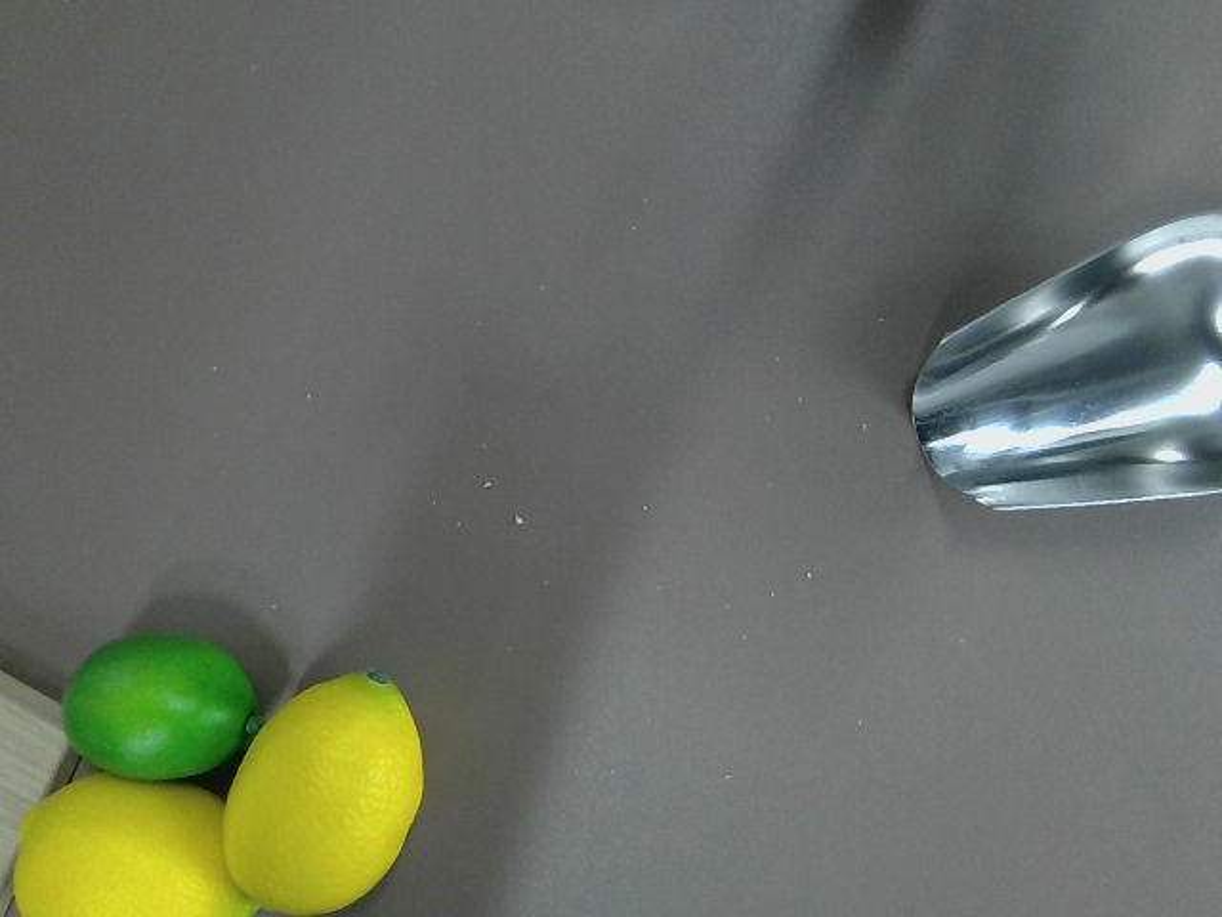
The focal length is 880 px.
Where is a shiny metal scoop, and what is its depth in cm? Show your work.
Pixel: (1075, 396)
Opposite edges: (1064, 272), (1078, 505)
Size in pixels = √((1078 - 1064)² + (505 - 272)²) = 233 px
True size ≈ 8.8 cm
Depth = focal length × true size / size in pixels = 880 × 8.8 / 233 = 33.2 cm
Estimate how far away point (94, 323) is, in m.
0.37
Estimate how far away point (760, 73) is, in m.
0.35
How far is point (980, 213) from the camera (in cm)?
34.8
